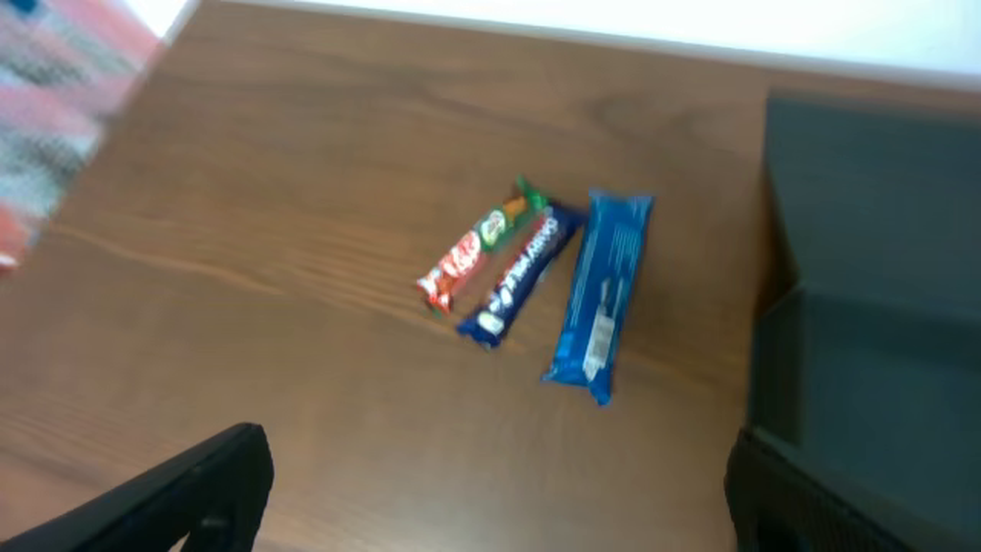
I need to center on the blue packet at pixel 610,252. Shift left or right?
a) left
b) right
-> b
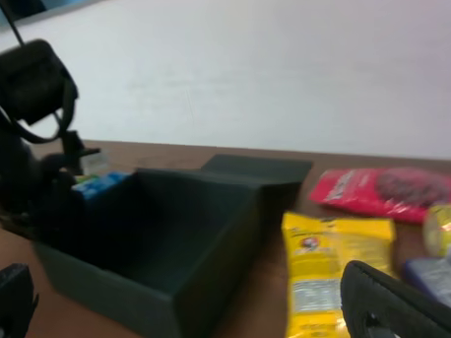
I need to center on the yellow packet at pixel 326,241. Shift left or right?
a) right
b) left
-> a
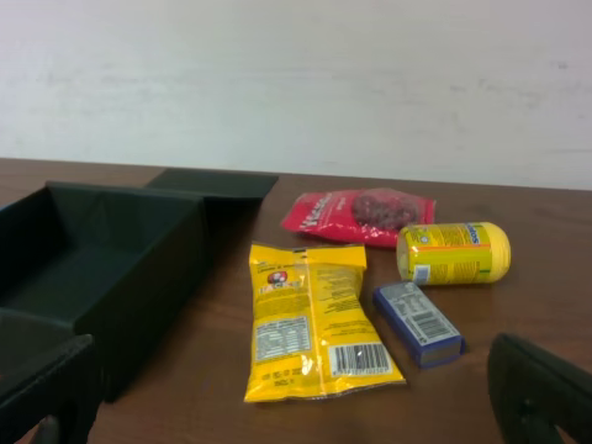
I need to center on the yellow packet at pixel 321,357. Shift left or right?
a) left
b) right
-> b
